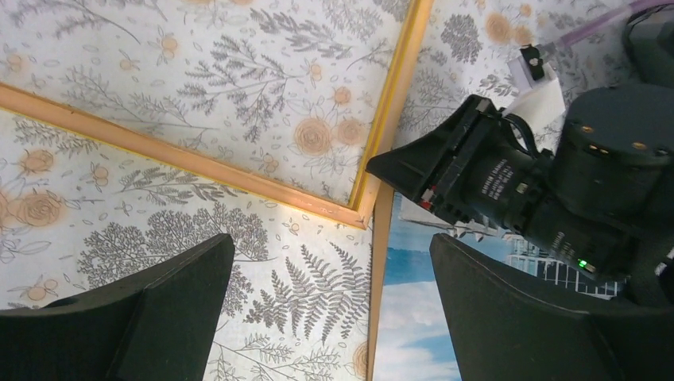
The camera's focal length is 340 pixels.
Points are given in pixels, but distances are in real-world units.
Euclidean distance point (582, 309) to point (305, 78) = 32.7 cm.
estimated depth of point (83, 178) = 28.3 cm.
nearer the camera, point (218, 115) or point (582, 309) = Point (582, 309).
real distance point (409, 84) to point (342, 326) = 27.2 cm.
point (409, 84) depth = 38.6 cm.
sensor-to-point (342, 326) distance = 34.4 cm.
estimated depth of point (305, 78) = 34.8 cm.
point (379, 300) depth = 35.5 cm.
